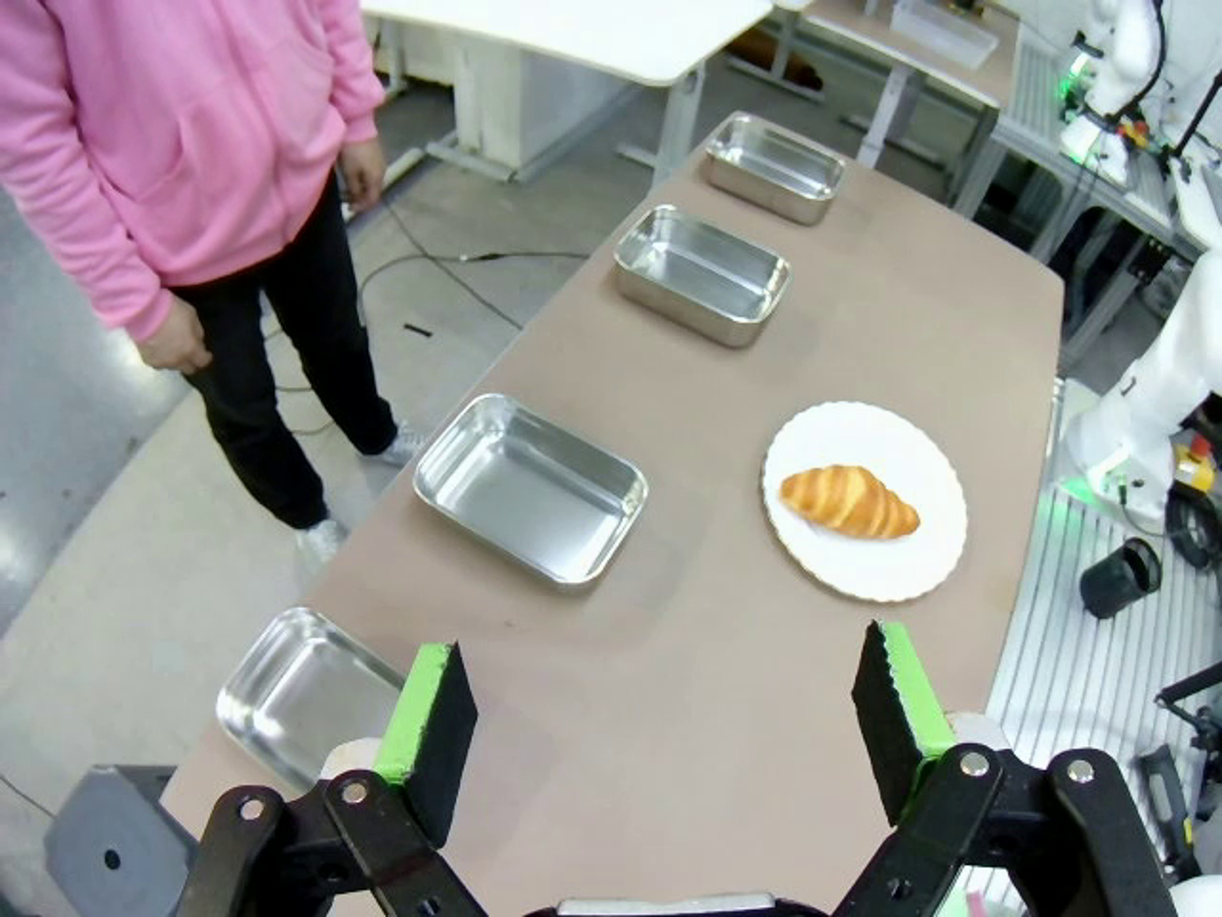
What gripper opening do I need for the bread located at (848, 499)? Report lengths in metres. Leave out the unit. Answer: 0.066
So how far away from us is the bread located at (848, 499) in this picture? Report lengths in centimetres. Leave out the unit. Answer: 62.3
